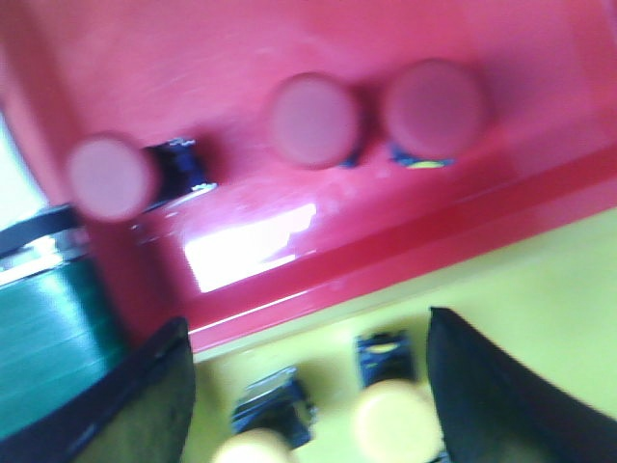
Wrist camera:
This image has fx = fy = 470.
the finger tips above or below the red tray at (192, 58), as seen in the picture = Below.
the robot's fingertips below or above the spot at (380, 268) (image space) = Below.
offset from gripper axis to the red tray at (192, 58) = Left: 7 cm and up: 6 cm.
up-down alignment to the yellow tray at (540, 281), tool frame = Down: 5 cm.
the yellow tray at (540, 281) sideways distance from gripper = Right: 12 cm.
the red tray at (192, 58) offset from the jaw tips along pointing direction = 18 cm.
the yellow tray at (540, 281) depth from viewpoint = 26 cm.
